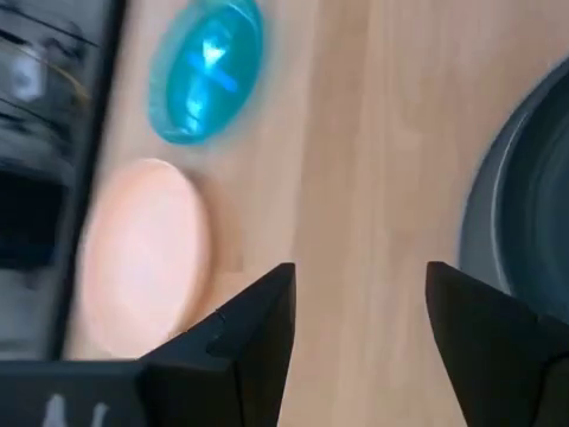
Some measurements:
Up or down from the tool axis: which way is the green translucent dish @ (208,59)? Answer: up
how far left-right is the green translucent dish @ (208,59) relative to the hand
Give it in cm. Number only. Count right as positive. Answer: -12
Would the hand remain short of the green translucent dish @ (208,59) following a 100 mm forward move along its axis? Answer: yes
